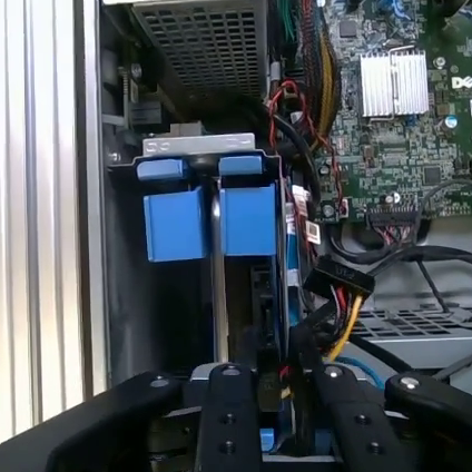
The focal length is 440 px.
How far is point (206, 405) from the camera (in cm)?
9.6
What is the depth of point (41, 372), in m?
0.34
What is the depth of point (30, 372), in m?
0.34
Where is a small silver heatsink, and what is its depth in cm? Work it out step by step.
Pixel: (393, 76)
Edge pixels: (361, 85), (427, 81)
Apparent span = √((427 − 361)² + (85 − 81)²) = 66 px
True span ≈ 4.5 cm
Depth = focal length × true span ÷ apparent span = 440 × 4.5 ÷ 66 = 30.0 cm
